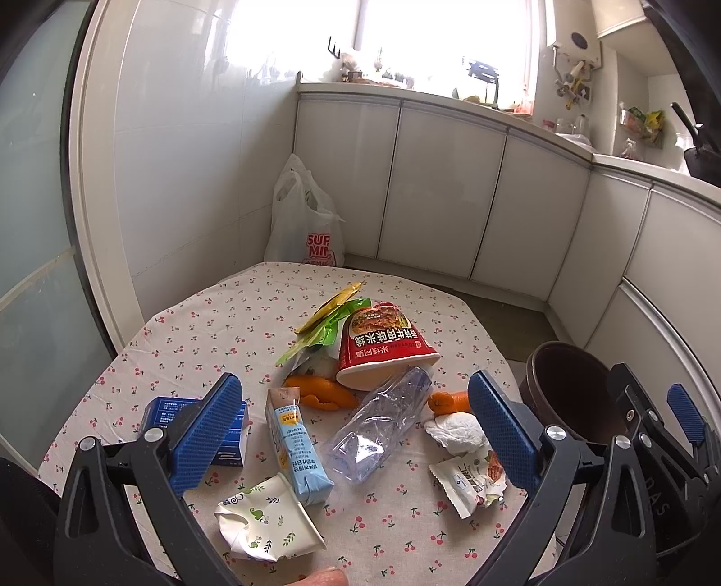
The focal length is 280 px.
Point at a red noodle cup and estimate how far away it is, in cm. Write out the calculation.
Pixel: (383, 347)
Edge pixels: (366, 307), (391, 376)
Apparent size = √((391 - 366)² + (376 - 307)²) = 73 px
Actual size ≈ 9.3 cm
Depth = focal length · actual size / apparent size = 280 · 9.3 / 73 = 35.7 cm
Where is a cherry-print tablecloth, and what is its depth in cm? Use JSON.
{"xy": [189, 333], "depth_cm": 38.8}
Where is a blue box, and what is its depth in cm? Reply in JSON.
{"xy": [165, 413], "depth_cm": 22.3}
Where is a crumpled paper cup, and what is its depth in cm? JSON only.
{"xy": [266, 518], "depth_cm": 17.2}
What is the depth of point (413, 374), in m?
0.31
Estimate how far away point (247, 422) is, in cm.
27.3
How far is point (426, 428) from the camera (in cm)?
29.4
